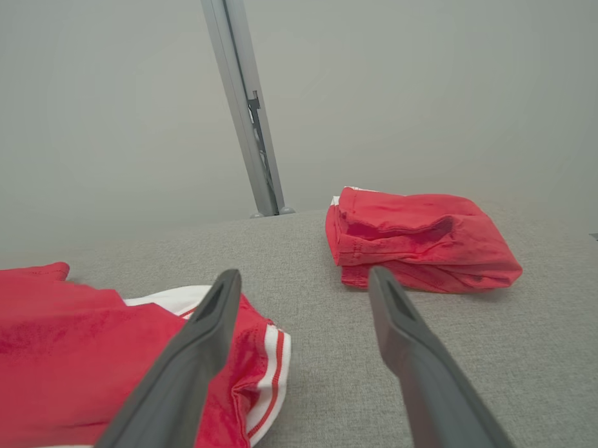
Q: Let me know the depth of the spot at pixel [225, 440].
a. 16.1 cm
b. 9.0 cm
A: a.
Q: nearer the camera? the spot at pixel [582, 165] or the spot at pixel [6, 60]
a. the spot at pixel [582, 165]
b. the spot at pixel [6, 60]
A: b.
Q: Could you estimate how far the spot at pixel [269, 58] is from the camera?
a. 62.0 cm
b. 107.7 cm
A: a.
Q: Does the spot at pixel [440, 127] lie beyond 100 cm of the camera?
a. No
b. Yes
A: a.
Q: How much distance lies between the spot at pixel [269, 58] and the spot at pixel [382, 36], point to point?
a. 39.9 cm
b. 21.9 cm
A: b.
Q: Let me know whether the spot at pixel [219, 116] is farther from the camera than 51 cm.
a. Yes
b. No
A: a.
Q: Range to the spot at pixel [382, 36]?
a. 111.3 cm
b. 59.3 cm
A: b.
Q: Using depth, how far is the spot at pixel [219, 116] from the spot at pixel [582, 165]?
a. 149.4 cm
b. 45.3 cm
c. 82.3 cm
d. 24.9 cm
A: c.
